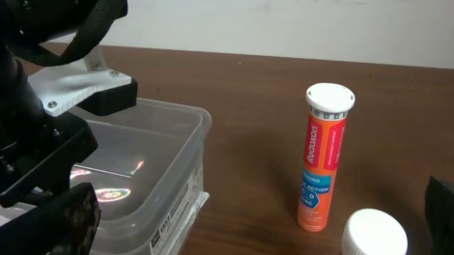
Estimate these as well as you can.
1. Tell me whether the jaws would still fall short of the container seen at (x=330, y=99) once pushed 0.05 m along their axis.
Yes
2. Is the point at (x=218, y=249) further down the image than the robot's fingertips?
Yes.
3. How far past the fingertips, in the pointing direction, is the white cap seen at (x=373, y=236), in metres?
0.036 m.
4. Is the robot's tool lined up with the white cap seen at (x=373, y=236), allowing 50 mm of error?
No
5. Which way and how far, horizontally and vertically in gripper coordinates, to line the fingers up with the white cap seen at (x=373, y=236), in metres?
It's 0.060 m to the right and 0.058 m down in the gripper's frame.
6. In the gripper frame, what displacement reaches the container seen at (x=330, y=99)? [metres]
Using the gripper's own axes, the move from the fingertips to the container seen at (x=330, y=99) is 0.056 m to the right, 0.029 m down and 0.124 m forward.
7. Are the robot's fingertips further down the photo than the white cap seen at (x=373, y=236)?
No.
